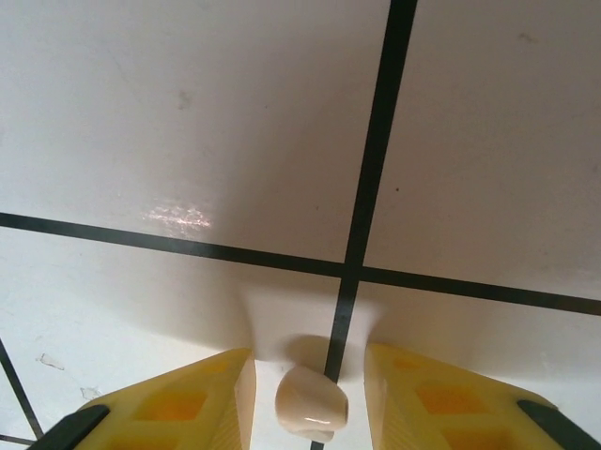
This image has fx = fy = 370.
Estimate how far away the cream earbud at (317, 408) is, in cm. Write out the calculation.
True size ≈ 1.9 cm
Edges: (277, 392), (347, 420)
Apparent size = √((347 - 277)² + (420 - 392)²) = 75 px
Distance = focal length × true size / apparent size = 370 × 1.9 / 75 = 9.4 cm
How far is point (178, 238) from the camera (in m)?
0.08
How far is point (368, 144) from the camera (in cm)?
6.7
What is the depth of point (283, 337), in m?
0.09
